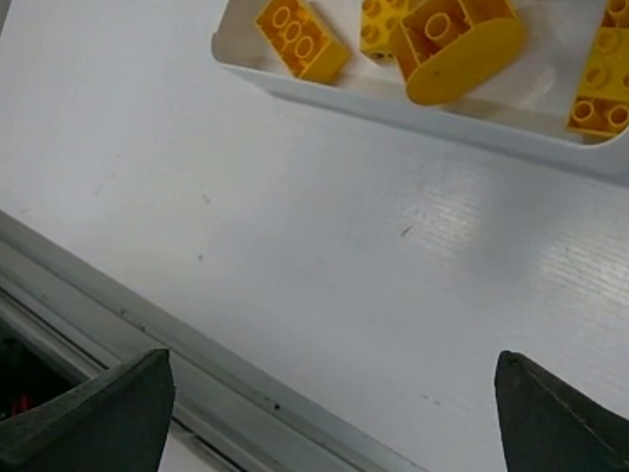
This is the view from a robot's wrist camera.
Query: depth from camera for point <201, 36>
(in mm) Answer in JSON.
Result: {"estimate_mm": 499}
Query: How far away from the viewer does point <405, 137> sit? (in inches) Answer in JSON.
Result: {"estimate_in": 14.4}
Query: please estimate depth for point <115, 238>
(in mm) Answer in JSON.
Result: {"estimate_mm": 521}
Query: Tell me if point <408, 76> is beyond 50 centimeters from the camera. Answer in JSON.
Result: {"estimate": false}
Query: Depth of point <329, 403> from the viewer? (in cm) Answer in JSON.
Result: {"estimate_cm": 36.5}
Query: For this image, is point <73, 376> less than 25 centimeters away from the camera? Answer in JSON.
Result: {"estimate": false}
